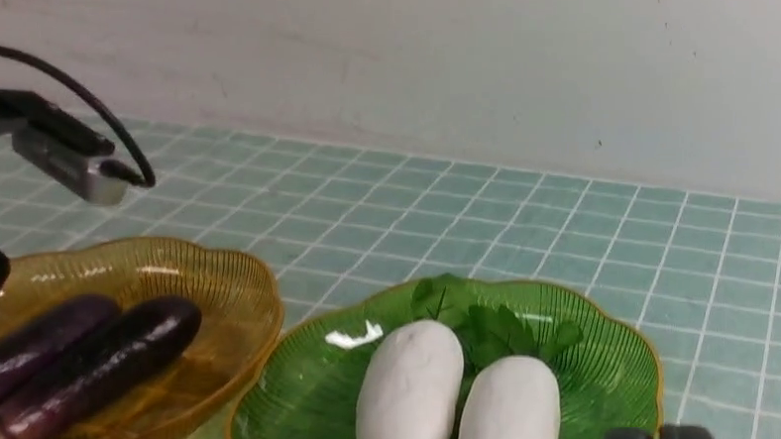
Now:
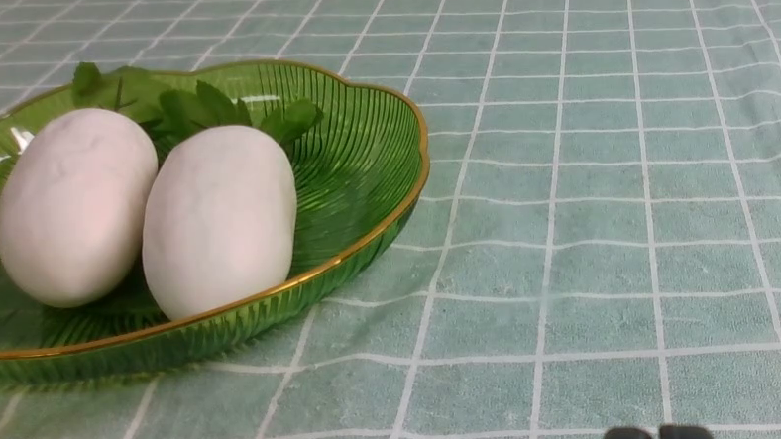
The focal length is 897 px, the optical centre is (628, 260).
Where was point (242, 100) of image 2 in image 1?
[526, 316]
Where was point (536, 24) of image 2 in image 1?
[756, 249]
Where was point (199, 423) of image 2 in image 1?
out of view
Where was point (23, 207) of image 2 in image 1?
[380, 413]
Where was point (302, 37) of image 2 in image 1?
[567, 234]
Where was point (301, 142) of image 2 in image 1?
[563, 356]
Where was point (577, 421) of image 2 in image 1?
out of view
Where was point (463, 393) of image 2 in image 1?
out of view
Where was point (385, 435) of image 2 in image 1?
out of view
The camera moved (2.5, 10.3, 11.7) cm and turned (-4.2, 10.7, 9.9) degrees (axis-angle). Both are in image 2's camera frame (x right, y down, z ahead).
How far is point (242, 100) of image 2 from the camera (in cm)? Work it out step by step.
Same point in image 1: (526, 316)
Lens distortion: small
With the camera's turn undone = (526, 316) rotated by (4.2, -10.7, -9.9) degrees = (358, 283)
Disparity in y = 283 - 100 = 183 px
Pixels from centre = 283 - 260 = 23 px
Depth = (focal length * move down - pixels from centre * move ahead) / disparity = (897 * 10.3 - 23 * 11.7) / 183 = (9239.1 - 269.1) / 183 = 8970 / 183 = 49.0 cm
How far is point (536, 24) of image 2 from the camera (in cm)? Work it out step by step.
Same point in image 1: (756, 249)
Lens distortion: small
With the camera's turn undone = (756, 249) rotated by (4.2, -10.7, -9.9) degrees = (579, 176)
Disparity in y = 176 - 24 = 152 px
Pixels from centre = 176 - 260 = -84 px
Depth = (focal length * move down - pixels from centre * move ahead) / disparity = (897 * 10.3 - (-84) * 11.7) / 152 = (9239.1 - (-982.8)) / 152 = 10221.9 / 152 = 67.2 cm
